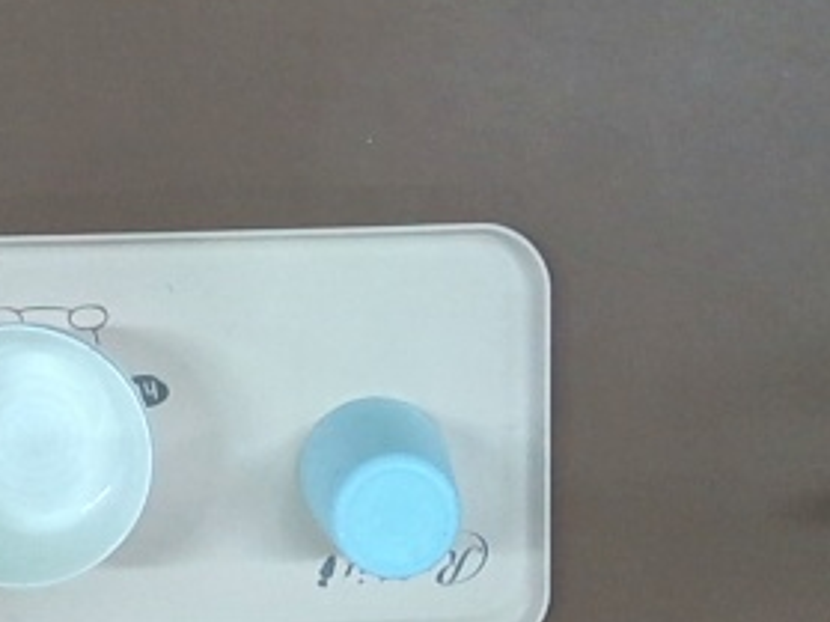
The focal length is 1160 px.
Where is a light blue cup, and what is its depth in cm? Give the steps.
Pixel: (373, 465)
Edge pixels: (312, 512), (450, 466)
Span in the image = sqrt((450 - 312)^2 + (512 - 466)^2) = 145 px
Real span: about 6.6 cm
Depth = focal length * real span / span in the image = 1160 * 6.6 / 145 = 52.8 cm
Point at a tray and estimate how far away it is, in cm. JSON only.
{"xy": [248, 331], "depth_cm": 56.8}
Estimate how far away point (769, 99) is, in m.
0.57
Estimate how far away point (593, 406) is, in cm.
58.2
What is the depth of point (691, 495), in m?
0.59
